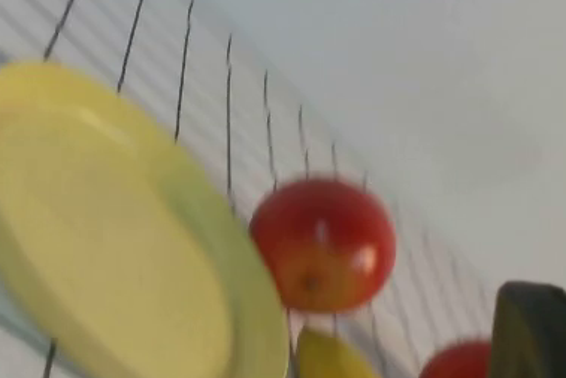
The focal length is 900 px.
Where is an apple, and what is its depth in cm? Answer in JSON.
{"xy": [323, 235], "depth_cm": 44.8}
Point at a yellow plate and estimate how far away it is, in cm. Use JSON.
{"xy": [106, 232], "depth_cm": 39.0}
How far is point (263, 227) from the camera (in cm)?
46.4
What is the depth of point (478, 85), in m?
0.80
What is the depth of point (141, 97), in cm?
52.3
